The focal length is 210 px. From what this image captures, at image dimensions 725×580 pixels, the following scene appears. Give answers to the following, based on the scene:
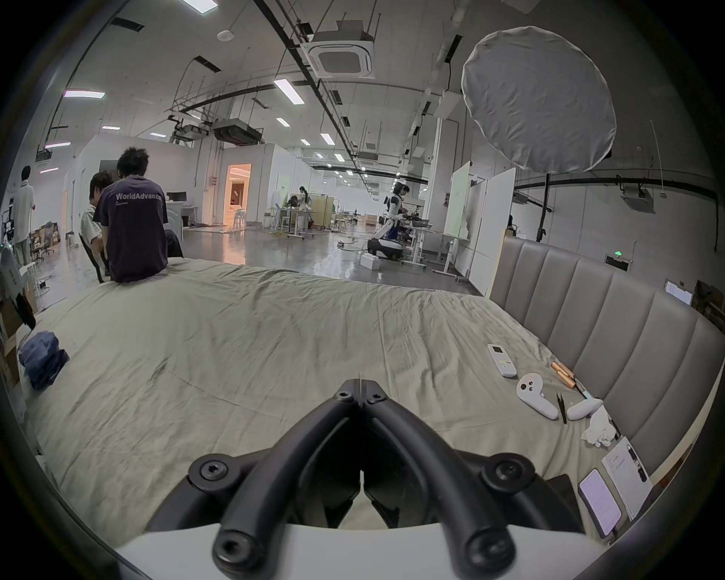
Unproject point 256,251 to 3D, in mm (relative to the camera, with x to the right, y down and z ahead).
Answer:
(-1971, -727, 3642)

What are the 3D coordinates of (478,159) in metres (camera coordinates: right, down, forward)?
(3.563, -4.016, 5.163)

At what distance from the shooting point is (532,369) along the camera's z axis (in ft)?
1.491

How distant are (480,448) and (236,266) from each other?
1.152 m

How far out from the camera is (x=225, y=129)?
167.80 inches

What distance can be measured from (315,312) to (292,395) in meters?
0.330

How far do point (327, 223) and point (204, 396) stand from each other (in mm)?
6854

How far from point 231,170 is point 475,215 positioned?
7580 millimetres

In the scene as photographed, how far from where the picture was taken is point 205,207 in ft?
18.013

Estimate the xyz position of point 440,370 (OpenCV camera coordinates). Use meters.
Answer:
(0.180, 0.186, 0.452)

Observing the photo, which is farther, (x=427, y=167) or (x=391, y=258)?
(x=427, y=167)

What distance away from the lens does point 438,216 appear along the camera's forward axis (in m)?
5.272

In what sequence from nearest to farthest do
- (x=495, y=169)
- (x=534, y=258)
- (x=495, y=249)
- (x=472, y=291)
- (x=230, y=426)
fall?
1. (x=230, y=426)
2. (x=534, y=258)
3. (x=495, y=249)
4. (x=472, y=291)
5. (x=495, y=169)

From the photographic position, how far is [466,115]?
14.228 feet

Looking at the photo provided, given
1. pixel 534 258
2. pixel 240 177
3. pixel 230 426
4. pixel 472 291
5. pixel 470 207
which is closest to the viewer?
pixel 230 426

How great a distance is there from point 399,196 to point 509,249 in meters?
3.464

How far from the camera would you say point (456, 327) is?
67.2cm

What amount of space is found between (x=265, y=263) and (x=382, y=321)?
283.8 cm

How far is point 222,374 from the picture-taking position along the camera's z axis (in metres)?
0.333

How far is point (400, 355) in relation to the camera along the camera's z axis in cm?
49.6

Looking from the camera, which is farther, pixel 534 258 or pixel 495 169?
pixel 495 169

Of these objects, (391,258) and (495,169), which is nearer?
(391,258)

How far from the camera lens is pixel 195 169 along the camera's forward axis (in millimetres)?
4925
